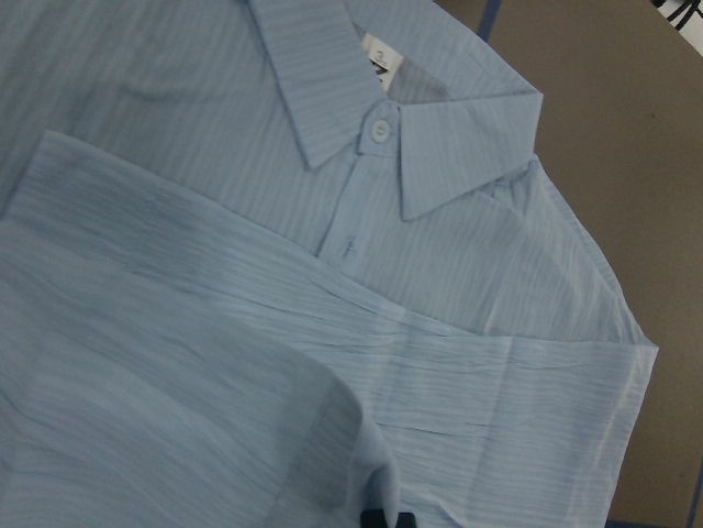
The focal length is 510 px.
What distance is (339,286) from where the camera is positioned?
0.274 metres

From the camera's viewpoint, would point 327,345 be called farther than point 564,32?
No

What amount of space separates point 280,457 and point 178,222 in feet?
0.392

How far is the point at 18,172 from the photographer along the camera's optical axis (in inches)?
8.11

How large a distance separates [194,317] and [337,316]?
75 mm

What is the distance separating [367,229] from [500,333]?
0.400 ft

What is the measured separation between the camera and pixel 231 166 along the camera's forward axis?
0.245 metres

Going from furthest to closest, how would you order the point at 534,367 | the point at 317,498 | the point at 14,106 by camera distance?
the point at 534,367 > the point at 317,498 > the point at 14,106

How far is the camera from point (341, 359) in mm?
277

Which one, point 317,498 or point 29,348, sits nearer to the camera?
point 29,348

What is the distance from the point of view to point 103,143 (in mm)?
219

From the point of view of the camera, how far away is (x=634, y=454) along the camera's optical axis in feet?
1.406

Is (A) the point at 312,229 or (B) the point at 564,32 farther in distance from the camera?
(B) the point at 564,32

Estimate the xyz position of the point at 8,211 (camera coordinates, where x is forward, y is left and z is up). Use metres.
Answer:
(0.206, 0.139, 0.022)

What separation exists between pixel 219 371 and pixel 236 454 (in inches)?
1.55

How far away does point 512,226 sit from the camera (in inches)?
13.18

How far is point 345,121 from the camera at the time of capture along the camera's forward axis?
273mm

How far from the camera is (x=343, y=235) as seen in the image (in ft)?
0.902

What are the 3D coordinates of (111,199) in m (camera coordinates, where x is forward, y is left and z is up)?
(0.221, 0.104, 0.029)

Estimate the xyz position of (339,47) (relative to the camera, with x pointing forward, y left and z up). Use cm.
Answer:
(27.0, 0.6, 11.6)

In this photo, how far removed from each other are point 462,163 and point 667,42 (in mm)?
272

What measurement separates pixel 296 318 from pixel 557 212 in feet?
0.690

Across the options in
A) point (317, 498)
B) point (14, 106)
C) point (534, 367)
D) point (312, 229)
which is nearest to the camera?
point (14, 106)
